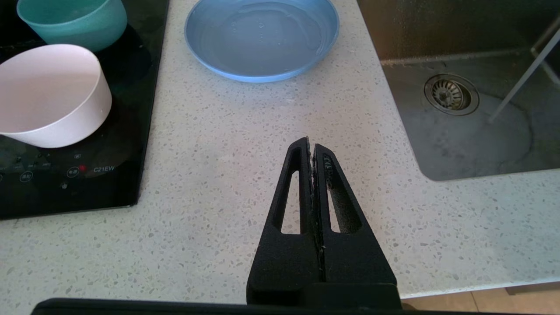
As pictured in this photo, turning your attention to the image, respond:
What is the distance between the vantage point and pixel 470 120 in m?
0.60

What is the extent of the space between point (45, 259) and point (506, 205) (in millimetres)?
447

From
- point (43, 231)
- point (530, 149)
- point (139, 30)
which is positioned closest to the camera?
point (43, 231)

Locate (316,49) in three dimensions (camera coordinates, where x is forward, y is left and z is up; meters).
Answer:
(0.379, -0.046, 0.149)

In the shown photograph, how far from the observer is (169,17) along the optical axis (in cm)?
42.4

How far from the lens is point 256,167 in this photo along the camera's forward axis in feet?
1.00

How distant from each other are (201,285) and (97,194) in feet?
0.47

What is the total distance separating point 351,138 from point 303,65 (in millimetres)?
105

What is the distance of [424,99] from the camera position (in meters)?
0.63

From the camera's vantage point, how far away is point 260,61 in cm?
37.5

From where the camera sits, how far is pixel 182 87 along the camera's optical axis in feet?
1.18

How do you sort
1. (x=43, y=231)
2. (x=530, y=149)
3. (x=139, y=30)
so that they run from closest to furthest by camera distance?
(x=43, y=231) → (x=139, y=30) → (x=530, y=149)

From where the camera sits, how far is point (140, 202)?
28.9 cm

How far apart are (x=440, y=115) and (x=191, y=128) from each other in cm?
52.4

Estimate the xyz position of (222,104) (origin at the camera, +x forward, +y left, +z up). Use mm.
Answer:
(344, 71, 69)

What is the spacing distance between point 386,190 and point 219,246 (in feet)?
0.57

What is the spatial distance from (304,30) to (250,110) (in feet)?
0.52

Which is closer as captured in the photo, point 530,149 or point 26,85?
point 26,85

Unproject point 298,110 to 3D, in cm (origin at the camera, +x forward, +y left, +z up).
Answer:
(33.9, -2.0, 6.1)

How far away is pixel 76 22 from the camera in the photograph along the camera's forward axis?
0.33 m

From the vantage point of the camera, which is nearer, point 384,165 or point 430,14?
point 384,165

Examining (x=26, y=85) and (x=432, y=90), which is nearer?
(x=26, y=85)

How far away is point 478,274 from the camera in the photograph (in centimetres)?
25.3
